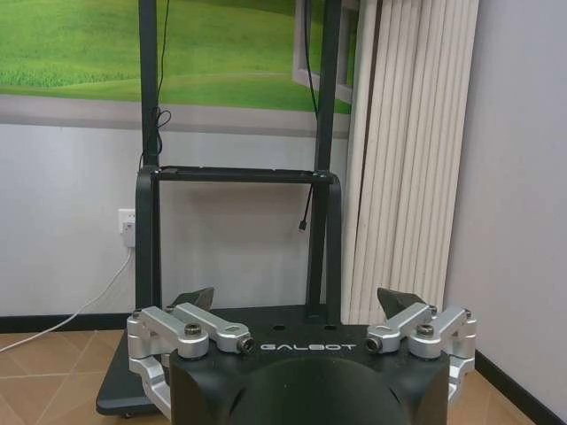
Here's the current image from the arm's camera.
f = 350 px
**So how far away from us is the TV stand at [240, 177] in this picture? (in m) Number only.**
0.904

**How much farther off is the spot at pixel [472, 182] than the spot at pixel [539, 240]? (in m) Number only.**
0.231

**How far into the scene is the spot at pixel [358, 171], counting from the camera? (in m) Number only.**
1.113

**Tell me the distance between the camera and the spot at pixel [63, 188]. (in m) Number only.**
1.109

